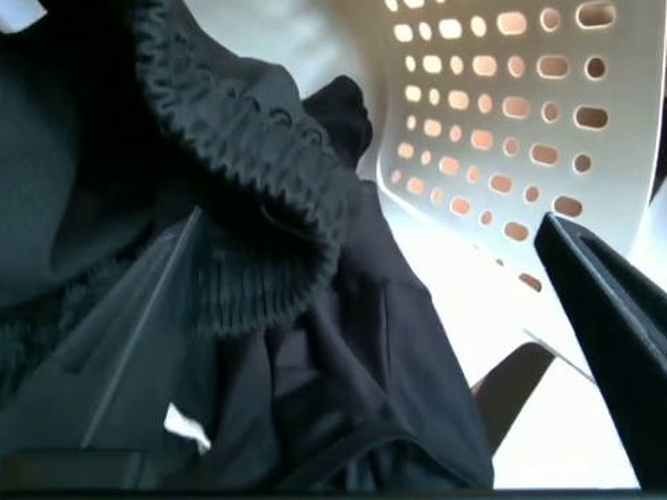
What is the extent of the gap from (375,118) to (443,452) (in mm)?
359

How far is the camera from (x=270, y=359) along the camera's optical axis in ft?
0.862

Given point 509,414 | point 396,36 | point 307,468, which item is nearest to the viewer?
point 307,468

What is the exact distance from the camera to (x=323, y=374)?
0.258m

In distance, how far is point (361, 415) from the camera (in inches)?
9.38

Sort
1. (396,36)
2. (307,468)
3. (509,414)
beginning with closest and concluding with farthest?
(307,468), (396,36), (509,414)

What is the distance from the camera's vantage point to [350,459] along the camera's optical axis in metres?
0.218

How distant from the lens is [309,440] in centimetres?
22.9

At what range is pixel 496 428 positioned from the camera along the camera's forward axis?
0.822m

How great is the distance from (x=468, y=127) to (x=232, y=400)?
1.069ft

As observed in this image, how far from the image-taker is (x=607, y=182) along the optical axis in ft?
1.099

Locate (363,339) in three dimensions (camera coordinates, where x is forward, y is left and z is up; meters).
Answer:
(0.282, -0.019, -0.056)

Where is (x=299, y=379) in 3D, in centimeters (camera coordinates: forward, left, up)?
(25.5, 1.9, -7.3)

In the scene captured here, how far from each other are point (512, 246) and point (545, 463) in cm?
57.4

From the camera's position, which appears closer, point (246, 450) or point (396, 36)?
point (246, 450)

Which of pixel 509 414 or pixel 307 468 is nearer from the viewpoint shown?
pixel 307 468

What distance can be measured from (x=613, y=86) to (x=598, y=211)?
9.1 centimetres

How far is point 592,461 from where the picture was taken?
0.705 m

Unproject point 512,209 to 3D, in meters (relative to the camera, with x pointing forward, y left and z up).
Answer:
(0.388, -0.156, 0.036)

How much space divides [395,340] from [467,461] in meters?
0.080

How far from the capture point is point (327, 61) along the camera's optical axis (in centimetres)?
47.9

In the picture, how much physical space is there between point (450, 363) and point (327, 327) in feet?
0.275

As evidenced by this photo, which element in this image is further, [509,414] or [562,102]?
[509,414]
